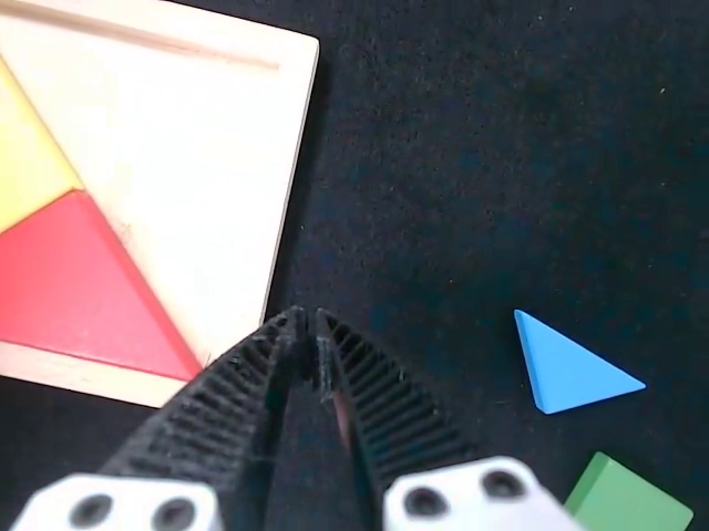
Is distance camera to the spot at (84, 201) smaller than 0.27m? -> yes
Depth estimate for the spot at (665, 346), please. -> approx. 0.170m
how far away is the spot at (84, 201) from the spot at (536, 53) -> approx. 0.152m
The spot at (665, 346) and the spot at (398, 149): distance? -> approx. 0.112m
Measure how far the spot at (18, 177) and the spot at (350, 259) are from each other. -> approx. 0.105m
